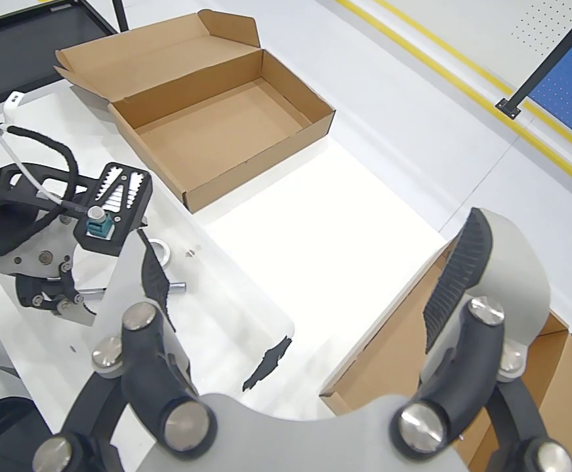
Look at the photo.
Q: Given the surface at x=261, y=6 and the surface at x=429, y=152, return the one farther from the camera. Reply in plain English.
A: The surface at x=261, y=6 is more distant.
Q: Given the surface at x=41, y=173 and the surface at x=161, y=7, return the one farther from the camera. Reply in plain English.
A: The surface at x=161, y=7 is more distant.
Q: Given the surface at x=258, y=316 and the surface at x=119, y=344, return the one farther from the camera. Reply in plain English.
A: The surface at x=258, y=316 is more distant.
Q: For this image, determine the depth of the surface at x=355, y=253. Measure in m. A rough figure will do. Reply in plain English.
A: It's roughly 0.52 m from the lens.
Q: If you measured straight from the surface at x=41, y=173 to the surface at x=258, y=316 with a ruler, what would you get in m? A rough figure will do. Reply in plain English.
A: Somewhere around 0.31 m.
